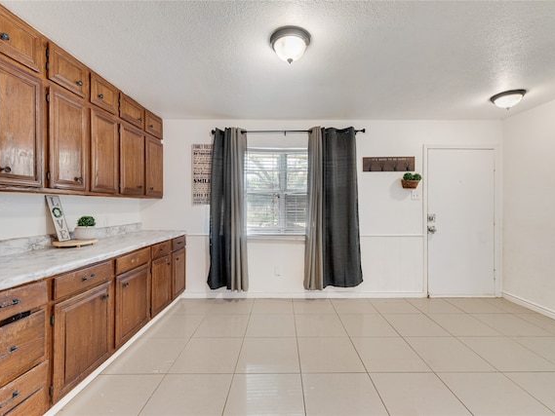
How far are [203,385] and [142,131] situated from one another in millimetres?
2653

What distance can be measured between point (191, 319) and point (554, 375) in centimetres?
315

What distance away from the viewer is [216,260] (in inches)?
130

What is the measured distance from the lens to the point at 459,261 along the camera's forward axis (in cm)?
349

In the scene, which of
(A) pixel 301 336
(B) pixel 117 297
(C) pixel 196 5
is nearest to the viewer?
(C) pixel 196 5

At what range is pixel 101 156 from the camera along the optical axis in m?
2.33

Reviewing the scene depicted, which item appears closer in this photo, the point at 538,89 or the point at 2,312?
the point at 2,312

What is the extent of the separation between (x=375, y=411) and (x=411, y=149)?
3038 mm

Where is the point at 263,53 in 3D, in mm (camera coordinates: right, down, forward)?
(-102, -1168, 1944)

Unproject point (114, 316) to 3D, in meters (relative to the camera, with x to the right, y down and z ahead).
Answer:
(-1.28, 0.85, 2.04)

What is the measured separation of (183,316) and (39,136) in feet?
7.07

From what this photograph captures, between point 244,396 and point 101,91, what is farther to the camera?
point 101,91

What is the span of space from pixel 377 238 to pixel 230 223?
1.98 meters

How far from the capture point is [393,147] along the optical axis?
3.48 meters

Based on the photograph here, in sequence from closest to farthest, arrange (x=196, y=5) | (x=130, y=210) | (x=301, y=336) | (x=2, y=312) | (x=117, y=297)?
(x=2, y=312)
(x=196, y=5)
(x=117, y=297)
(x=301, y=336)
(x=130, y=210)

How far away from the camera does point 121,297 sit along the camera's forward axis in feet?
6.96

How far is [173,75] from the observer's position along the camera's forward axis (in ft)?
7.52

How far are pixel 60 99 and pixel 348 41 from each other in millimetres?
2109

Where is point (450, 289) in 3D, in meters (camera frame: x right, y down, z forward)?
(2.34, 1.11, 3.49)

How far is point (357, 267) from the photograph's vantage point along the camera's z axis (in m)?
3.34

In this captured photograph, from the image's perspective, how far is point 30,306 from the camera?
1353mm

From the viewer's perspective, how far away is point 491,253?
3.47m

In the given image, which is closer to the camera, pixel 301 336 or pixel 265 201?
pixel 301 336
